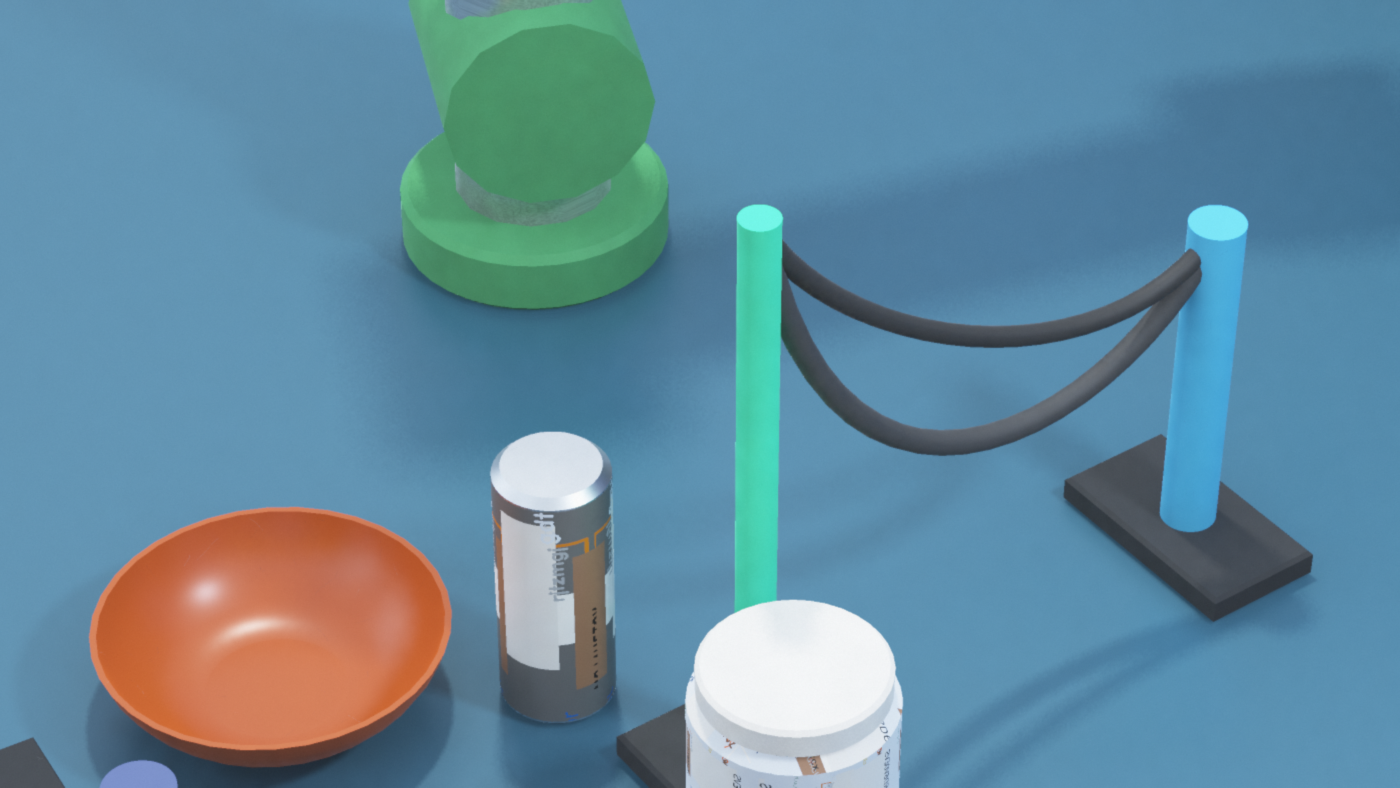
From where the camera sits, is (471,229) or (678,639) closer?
(678,639)

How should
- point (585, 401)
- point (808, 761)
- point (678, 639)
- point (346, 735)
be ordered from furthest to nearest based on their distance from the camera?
point (585, 401) → point (678, 639) → point (346, 735) → point (808, 761)

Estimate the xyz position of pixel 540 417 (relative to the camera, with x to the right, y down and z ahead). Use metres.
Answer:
(-0.079, 0.012, 1.909)

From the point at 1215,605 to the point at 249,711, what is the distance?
0.45 metres

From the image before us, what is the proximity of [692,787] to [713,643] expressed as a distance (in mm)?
63

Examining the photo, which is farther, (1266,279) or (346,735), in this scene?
(1266,279)

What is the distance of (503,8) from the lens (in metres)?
1.89

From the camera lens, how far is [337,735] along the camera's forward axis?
5.478ft

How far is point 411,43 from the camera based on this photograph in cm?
217.0

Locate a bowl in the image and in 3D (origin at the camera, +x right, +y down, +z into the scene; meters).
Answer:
[271, 635], at (-0.198, 0.112, 1.778)

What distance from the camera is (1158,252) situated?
6.613 feet

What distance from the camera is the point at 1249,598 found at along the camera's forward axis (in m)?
1.79

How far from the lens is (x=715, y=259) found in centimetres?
201.1

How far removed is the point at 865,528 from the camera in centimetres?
184.3

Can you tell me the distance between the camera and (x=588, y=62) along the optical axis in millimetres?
1898

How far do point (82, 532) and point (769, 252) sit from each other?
46.0 cm

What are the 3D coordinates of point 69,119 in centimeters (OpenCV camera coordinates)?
(-34.7, -15.1, 211.2)

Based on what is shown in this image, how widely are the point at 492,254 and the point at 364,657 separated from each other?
27.6cm
